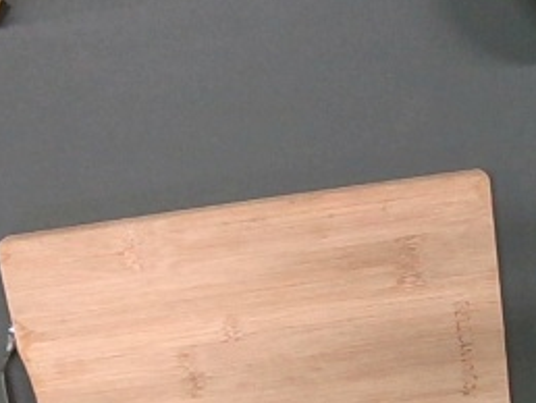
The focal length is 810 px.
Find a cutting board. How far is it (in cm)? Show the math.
Location: (239, 362)
Edge pixels: (35, 395), (503, 334)
Size in pixels = sqrt((503 - 35)^2 + (395 - 334)^2) = 472 px
Actual size ≈ 32.3 cm
Depth = focal length * actual size / size in pixels = 810 * 32.3 / 472 = 55.4 cm
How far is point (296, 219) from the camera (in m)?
0.528
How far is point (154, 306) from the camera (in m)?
0.545
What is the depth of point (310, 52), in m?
0.520
